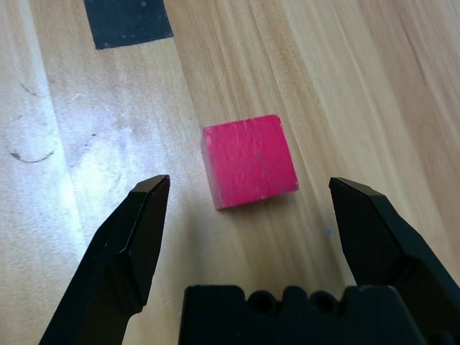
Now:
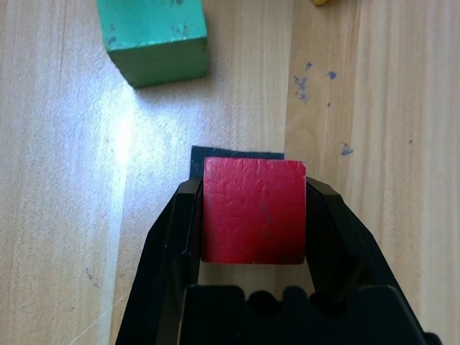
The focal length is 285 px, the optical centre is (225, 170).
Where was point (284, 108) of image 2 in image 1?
out of view
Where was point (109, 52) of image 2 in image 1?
out of view
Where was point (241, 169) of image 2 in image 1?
moved
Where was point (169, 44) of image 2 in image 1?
out of view
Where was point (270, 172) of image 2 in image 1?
moved
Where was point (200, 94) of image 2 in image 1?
out of view
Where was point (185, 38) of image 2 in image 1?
out of view
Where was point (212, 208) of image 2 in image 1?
moved
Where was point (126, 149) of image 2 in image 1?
out of view
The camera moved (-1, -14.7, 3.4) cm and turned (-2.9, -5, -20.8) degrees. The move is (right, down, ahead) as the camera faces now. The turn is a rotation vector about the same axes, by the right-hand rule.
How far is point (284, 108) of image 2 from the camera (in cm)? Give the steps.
Same point in image 1: out of view, so can't triangulate
Depth ≈ 15.5 cm
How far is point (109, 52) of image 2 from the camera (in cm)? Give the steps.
Same point in image 1: out of view, so can't triangulate
Depth ≈ 11.1 cm
